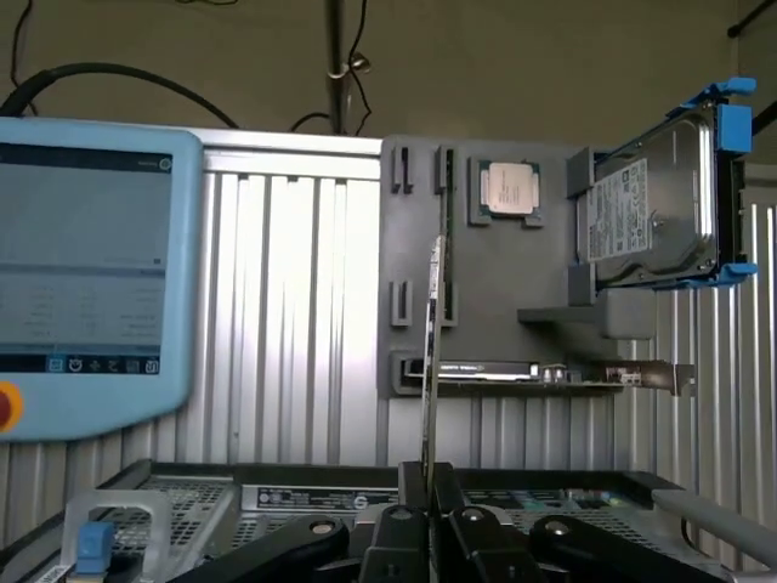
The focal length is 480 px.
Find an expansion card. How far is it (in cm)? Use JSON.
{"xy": [534, 375], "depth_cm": 31.9}
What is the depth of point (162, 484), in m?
0.349
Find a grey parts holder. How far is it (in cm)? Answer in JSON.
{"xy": [486, 304], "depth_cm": 39.6}
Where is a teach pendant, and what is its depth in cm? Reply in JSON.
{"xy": [91, 279], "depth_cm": 34.2}
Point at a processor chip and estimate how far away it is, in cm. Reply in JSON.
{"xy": [508, 191], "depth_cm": 38.8}
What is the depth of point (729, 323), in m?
0.432
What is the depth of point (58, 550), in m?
0.239
